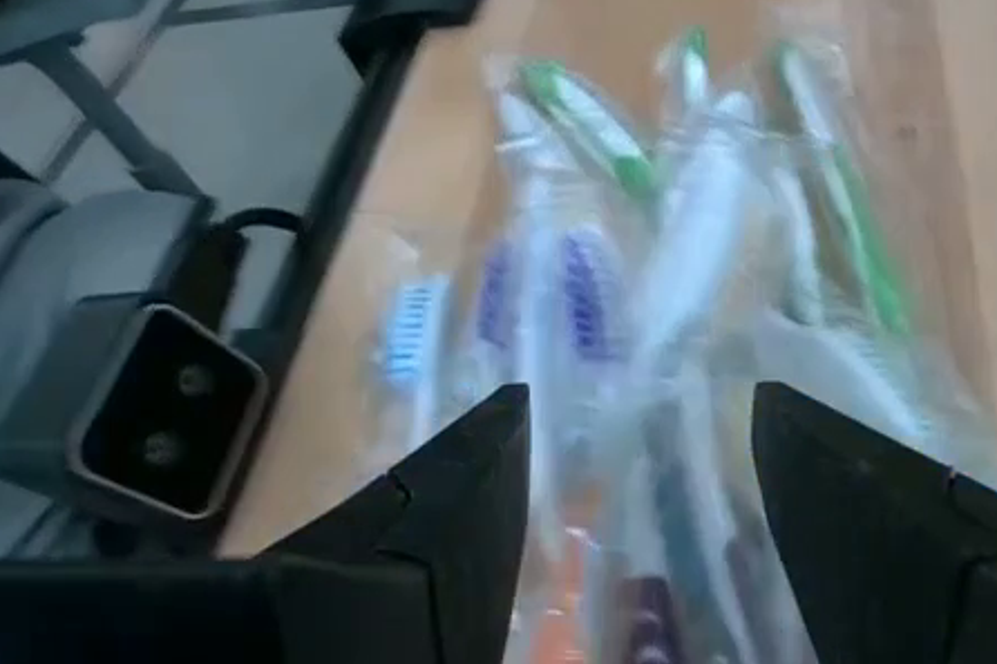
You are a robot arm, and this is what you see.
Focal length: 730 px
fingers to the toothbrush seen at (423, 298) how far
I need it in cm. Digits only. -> 8.8
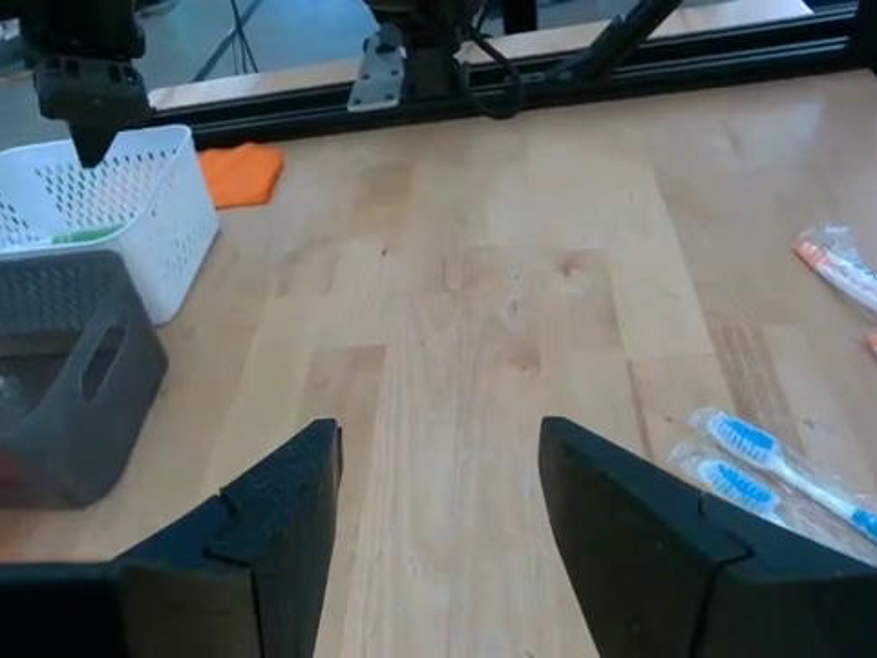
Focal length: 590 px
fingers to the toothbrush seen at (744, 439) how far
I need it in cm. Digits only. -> 23.9
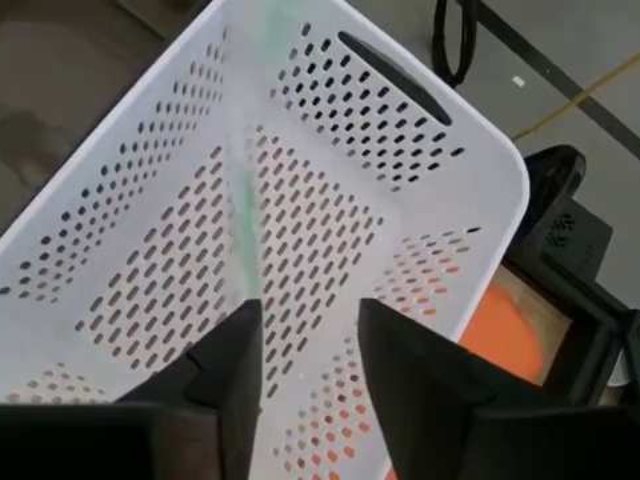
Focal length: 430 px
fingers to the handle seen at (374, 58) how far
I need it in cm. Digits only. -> 12.6
